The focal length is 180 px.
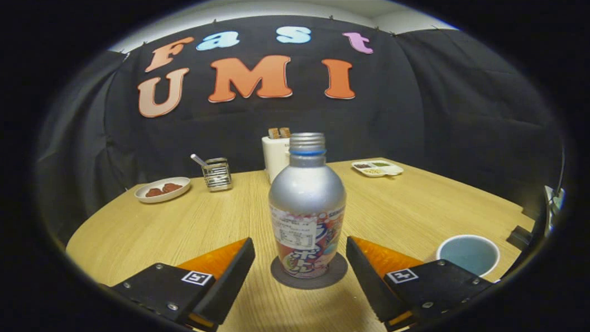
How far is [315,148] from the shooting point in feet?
0.450

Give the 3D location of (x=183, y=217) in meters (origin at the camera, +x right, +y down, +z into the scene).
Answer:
(-0.238, 0.121, 0.324)

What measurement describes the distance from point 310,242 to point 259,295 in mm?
95

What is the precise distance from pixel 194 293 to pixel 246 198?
355 millimetres

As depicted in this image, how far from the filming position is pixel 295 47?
60.0cm

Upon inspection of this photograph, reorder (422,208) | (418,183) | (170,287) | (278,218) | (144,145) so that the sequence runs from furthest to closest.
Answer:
1. (144,145)
2. (418,183)
3. (422,208)
4. (278,218)
5. (170,287)

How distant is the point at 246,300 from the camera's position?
134mm

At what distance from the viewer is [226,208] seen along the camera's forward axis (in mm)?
357

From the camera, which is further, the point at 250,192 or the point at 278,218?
the point at 250,192

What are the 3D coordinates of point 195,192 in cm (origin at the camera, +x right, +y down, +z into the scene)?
(-28.9, 8.4, 47.2)

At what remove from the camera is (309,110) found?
2.253ft

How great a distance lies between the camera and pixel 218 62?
0.560 metres

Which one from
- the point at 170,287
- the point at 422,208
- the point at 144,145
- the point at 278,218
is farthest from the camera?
the point at 144,145

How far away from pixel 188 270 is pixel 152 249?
24.5 cm

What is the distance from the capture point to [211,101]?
0.603m

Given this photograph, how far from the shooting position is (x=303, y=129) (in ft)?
2.307

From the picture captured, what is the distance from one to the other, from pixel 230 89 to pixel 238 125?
0.167 meters

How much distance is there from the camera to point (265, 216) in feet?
1.053

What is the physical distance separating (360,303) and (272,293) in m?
0.092

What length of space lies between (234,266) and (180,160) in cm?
69.0

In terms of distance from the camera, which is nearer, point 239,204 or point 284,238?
point 284,238

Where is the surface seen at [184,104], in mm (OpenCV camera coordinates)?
(-422, -282, 576)

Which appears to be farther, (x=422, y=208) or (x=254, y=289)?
(x=422, y=208)
